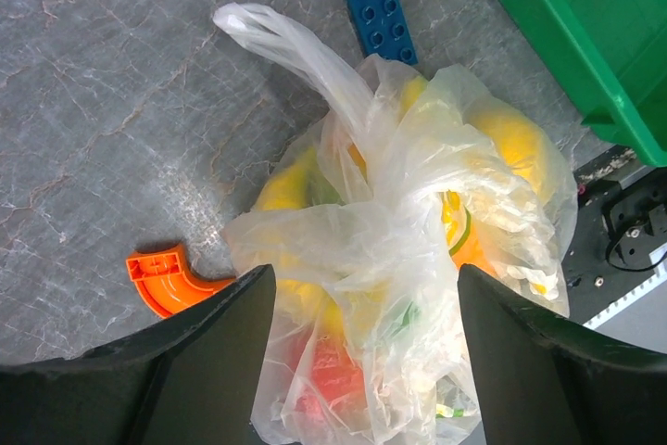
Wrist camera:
If we cropped this photo down to only its right half, would the part of the green tray at (649, 60) still be in it?
Answer: yes
Of left or right, which half of the picture lacks the part of the green tray at (649, 60)?
Answer: left
